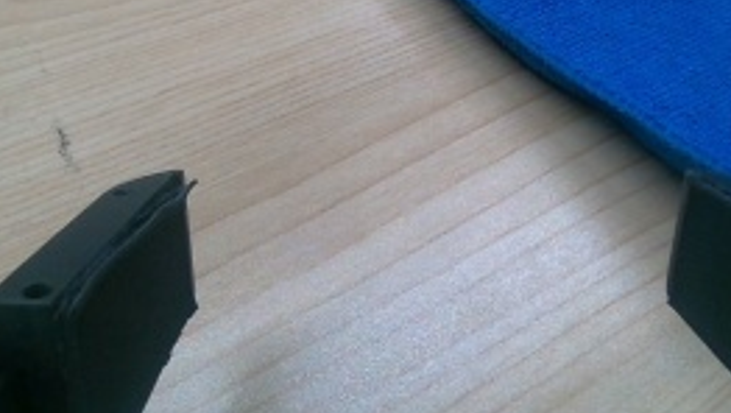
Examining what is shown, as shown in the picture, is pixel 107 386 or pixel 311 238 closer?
pixel 107 386

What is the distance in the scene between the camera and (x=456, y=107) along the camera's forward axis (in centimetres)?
16.2

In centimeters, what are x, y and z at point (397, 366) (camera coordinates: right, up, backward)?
(0.7, -3.4, -13.0)

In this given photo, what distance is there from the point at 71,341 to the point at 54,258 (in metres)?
0.012

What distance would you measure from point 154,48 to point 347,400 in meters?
0.113

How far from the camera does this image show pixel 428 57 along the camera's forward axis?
170mm

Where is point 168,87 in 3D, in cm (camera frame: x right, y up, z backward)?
(-5.5, 3.3, -16.6)

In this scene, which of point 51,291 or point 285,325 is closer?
point 51,291

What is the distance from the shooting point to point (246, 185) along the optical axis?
0.496ft

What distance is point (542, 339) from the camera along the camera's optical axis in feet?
0.435

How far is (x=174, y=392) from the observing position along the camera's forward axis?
12.8 cm

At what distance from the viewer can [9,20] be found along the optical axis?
179mm

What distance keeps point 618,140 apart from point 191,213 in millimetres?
110

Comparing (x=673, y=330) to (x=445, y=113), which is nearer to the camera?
(x=673, y=330)

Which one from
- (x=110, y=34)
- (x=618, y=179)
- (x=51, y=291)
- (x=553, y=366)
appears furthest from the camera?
(x=110, y=34)

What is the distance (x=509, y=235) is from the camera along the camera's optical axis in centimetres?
14.4

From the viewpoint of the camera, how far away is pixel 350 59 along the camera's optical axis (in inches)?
6.70

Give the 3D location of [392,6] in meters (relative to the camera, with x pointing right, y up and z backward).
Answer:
(0.008, 0.060, -0.180)

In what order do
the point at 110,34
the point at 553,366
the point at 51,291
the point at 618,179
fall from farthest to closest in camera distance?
the point at 110,34
the point at 618,179
the point at 553,366
the point at 51,291

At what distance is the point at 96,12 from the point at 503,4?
12.3cm

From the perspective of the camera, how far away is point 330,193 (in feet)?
0.492

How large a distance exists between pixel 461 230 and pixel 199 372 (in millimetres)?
67
